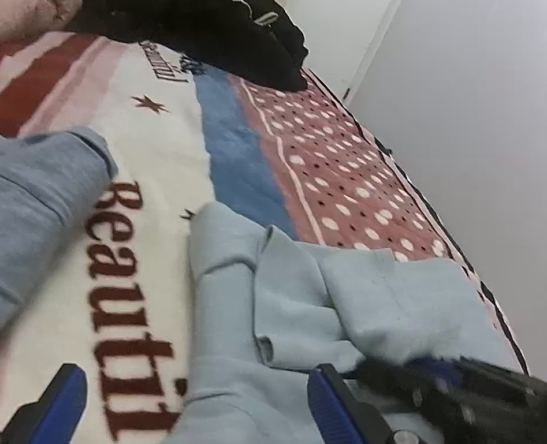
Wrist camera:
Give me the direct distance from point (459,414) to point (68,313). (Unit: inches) Approximately 8.6 inches
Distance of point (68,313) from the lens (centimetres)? Approximately 18.3 centimetres
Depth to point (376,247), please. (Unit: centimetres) Approximately 38.3 centimetres
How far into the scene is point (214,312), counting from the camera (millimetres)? Approximately 194 millimetres
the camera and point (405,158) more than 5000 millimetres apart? No
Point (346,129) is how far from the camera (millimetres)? Approximately 704 millimetres
